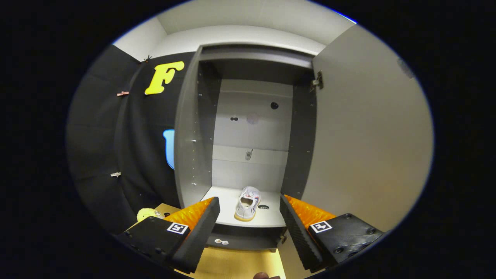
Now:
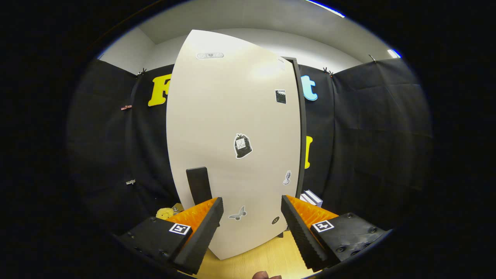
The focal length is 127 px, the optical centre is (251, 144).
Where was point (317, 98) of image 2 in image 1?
hidden
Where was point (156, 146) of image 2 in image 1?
[146, 138]
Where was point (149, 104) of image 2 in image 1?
[146, 92]
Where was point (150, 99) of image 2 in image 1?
[148, 87]
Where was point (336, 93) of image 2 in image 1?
hidden
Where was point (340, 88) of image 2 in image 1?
hidden
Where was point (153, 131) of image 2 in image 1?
[145, 121]
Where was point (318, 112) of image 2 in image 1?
hidden
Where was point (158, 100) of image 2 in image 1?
[156, 89]
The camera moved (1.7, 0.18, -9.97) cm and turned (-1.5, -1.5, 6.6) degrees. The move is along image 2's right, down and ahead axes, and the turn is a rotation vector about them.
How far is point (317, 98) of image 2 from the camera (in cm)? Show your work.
Match in image 1: hidden, so can't triangulate
Estimated depth ≈ 100.3 cm
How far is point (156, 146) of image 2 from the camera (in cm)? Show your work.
Match in image 1: (146, 138)
Lens distortion: too large to triangulate
Estimated depth ≈ 74.3 cm
